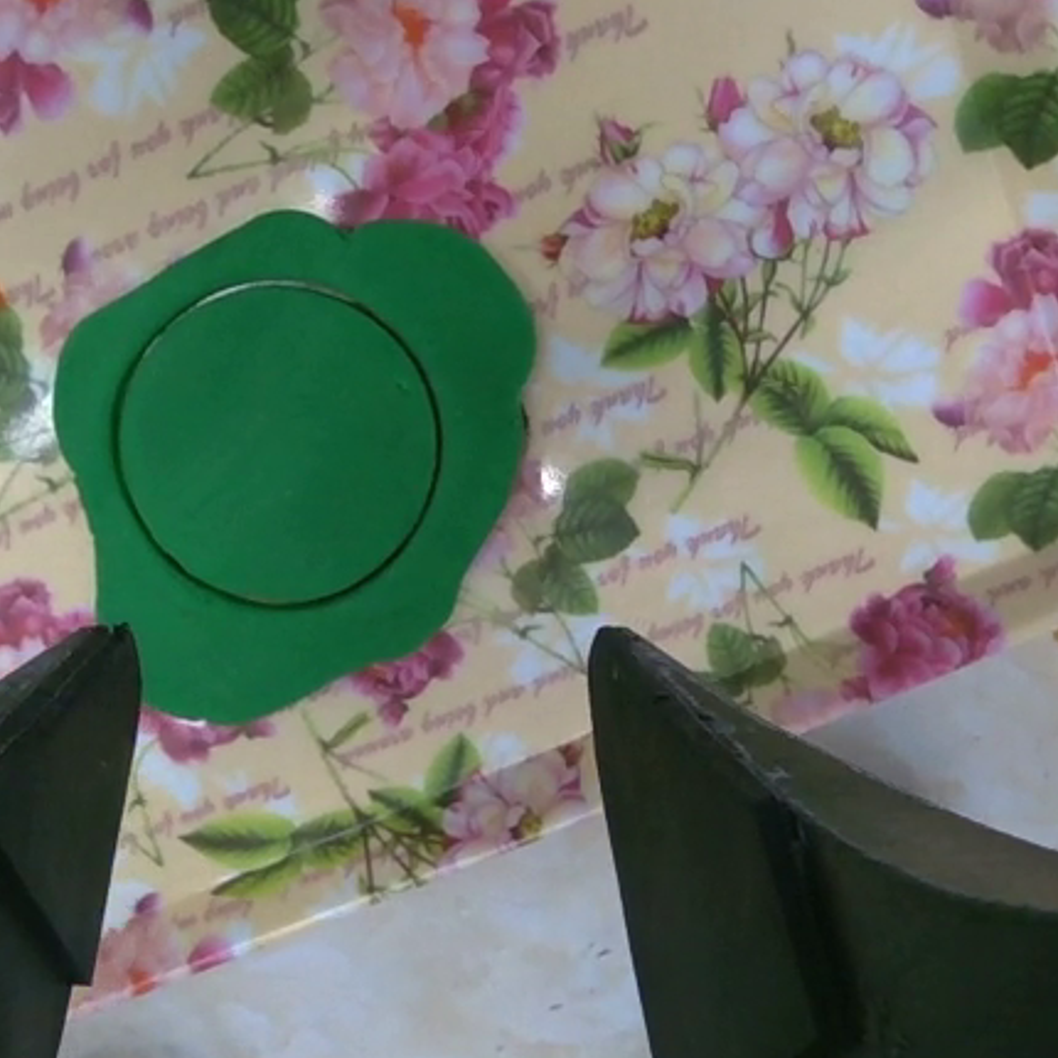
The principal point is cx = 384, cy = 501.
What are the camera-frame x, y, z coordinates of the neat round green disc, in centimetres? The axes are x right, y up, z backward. -2.2, 1.1, -21.5
